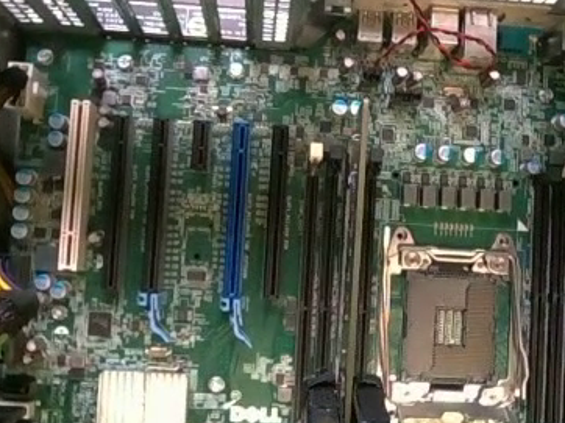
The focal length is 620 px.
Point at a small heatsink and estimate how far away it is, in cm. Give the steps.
Location: (142, 411)
Endpoints: (97, 413), (186, 413)
Size in pixels = 186 − 97 = 89 px
True size ≈ 4.3 cm
Distance = focal length × true size / size in pixels = 620 × 4.3 / 89 = 30.0 cm
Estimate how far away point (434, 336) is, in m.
0.32
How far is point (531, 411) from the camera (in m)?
0.32
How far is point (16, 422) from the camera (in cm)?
30.3
